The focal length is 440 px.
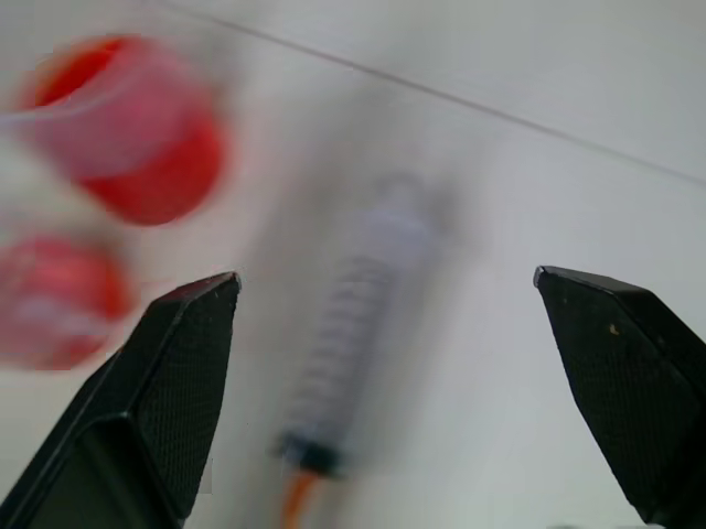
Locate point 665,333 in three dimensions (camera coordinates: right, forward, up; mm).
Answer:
(50, 65, -11)

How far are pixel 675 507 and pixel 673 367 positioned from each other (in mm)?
21

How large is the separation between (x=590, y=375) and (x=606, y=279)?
19mm

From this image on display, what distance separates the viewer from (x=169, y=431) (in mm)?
64

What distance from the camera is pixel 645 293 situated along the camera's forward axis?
0.074 m

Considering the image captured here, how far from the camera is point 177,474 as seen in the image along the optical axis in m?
0.066

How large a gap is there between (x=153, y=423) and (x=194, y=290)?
0.098 ft

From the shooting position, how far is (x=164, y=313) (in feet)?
0.239

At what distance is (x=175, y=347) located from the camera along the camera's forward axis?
6.7cm

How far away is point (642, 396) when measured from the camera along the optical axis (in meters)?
0.067

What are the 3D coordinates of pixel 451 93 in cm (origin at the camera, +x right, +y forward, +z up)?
(7.7, 30.5, 12.3)

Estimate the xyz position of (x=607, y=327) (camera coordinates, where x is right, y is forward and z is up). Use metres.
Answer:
(0.047, 0.075, -0.011)

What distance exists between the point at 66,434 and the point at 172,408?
0.046 ft

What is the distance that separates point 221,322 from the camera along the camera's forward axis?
88 mm

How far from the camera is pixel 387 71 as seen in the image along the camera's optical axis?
0.312 metres

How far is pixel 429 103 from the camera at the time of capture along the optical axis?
0.301 metres
